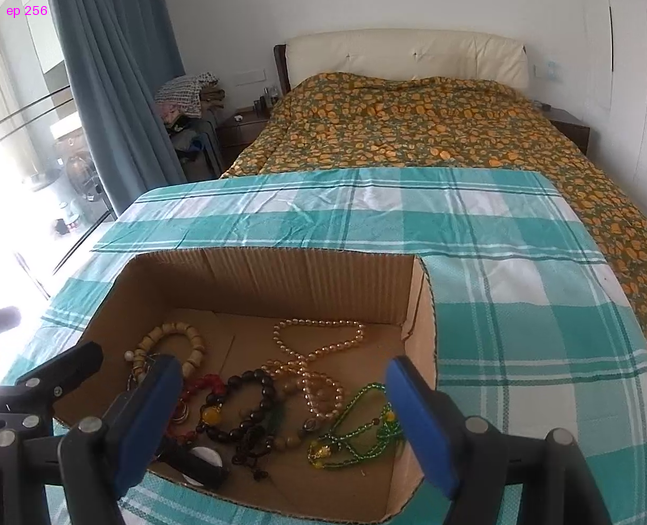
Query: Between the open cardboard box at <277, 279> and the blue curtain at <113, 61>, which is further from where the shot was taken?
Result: the blue curtain
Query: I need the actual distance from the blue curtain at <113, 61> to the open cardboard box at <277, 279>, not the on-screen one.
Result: roughly 1.792 m
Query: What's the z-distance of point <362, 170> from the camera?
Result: roughly 0.597 m
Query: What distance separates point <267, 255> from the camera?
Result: roughly 0.284 m
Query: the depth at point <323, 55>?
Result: roughly 1.842 m
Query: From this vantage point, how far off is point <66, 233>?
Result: roughly 2.296 m
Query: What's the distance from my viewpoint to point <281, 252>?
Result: roughly 0.280 m
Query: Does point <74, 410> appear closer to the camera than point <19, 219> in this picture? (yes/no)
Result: yes
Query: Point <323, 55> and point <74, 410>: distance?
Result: roughly 2.229 m
